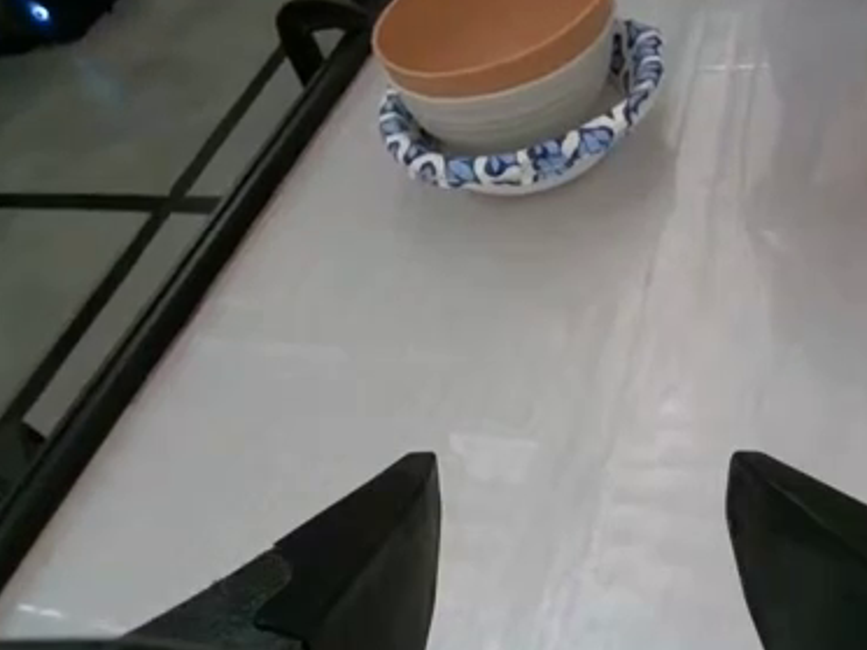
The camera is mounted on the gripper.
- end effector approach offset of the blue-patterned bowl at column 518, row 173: 387 millimeters
